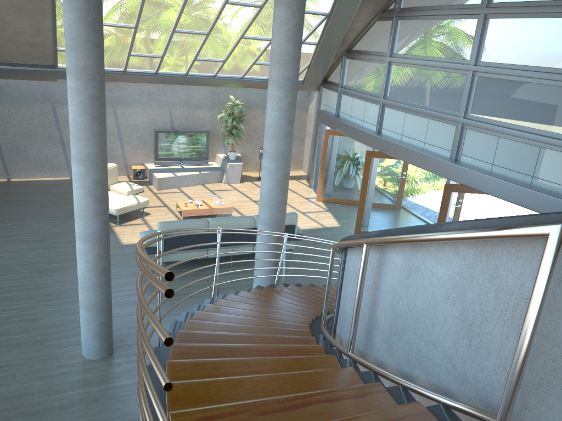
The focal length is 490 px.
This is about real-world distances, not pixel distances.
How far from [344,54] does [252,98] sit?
3.46 metres

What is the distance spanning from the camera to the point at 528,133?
7.31m

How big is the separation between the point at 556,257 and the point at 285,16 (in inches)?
195

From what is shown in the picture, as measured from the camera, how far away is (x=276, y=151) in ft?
20.5

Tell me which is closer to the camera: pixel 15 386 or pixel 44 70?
pixel 15 386

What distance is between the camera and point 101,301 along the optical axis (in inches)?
233

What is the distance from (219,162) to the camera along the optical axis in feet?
47.9

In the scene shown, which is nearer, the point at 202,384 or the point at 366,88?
the point at 202,384

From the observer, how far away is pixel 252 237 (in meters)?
8.95

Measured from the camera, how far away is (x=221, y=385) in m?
2.34

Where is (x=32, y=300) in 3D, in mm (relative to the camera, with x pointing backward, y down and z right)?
(-7344, 1354, -3756)

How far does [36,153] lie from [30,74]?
2.37m

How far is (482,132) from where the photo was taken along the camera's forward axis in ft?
26.6

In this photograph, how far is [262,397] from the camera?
2282 mm

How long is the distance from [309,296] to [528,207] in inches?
140

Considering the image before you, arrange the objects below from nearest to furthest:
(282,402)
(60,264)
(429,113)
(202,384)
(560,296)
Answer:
(560,296)
(282,402)
(202,384)
(60,264)
(429,113)

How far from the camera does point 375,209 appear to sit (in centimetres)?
1081

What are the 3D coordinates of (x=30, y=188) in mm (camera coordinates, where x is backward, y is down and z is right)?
(-12257, -560, -6309)

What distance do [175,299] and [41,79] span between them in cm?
756

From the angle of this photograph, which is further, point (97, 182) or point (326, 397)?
point (97, 182)

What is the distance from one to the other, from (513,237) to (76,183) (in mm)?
4899

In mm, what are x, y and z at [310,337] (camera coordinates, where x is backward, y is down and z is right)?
(-3447, 904, 208)

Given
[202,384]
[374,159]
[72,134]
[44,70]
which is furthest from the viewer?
[44,70]
